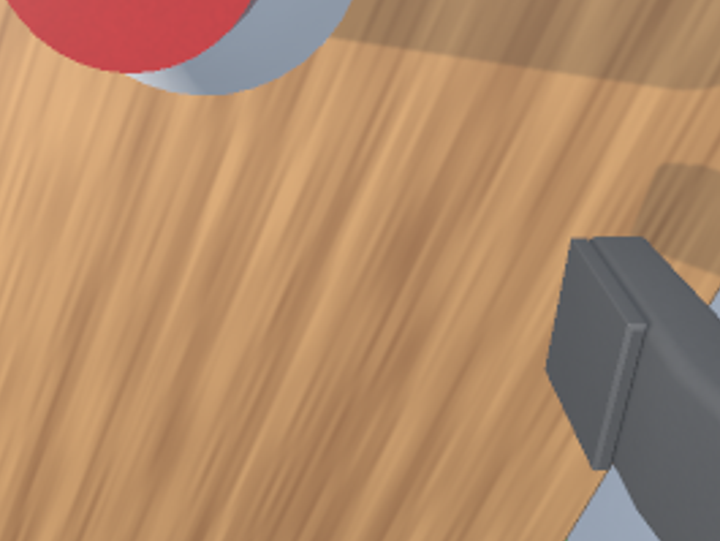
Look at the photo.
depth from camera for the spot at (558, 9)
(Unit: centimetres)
About 22.6 cm
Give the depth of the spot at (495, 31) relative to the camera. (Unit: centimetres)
About 22.8 cm
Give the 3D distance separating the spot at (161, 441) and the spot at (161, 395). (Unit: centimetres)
About 1.8 cm
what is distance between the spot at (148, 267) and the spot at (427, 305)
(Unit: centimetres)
About 9.0 cm
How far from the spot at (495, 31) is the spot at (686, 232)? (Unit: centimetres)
About 8.3 cm
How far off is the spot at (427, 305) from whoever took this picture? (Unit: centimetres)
About 26.2 cm
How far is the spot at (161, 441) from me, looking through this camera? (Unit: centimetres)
About 28.1 cm
